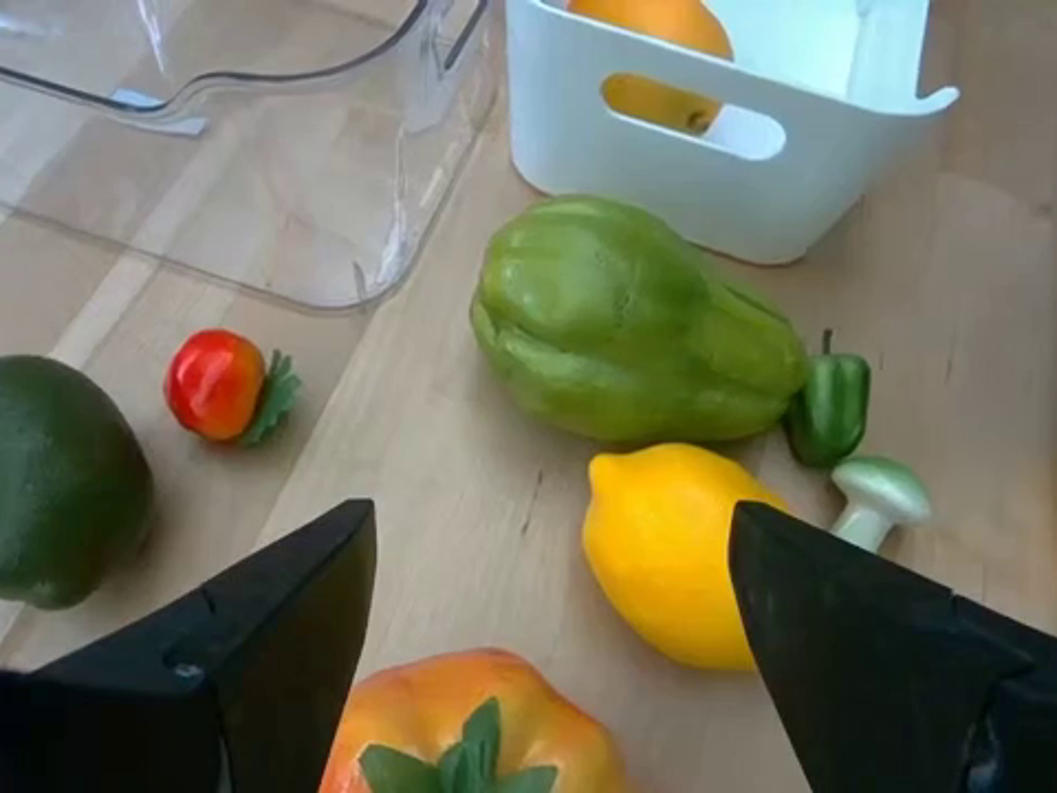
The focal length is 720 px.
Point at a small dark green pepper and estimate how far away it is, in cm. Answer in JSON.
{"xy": [831, 406], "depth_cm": 21.9}
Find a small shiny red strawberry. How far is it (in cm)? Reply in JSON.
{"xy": [216, 384], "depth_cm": 20.5}
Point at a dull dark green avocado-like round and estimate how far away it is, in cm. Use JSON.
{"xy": [23, 479], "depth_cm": 17.3}
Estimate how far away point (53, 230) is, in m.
0.256
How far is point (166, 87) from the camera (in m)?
0.290
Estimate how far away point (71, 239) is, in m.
0.255
